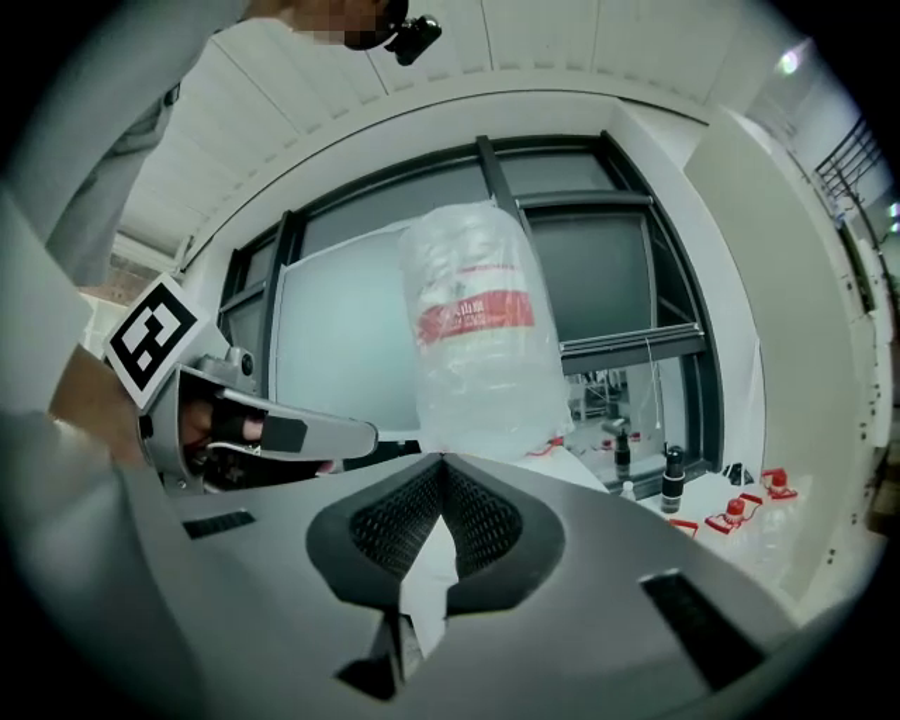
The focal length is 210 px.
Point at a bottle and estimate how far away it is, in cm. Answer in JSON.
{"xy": [478, 325], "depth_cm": 28.6}
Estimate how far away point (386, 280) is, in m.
1.131
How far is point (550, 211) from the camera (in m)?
0.943
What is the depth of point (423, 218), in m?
0.340
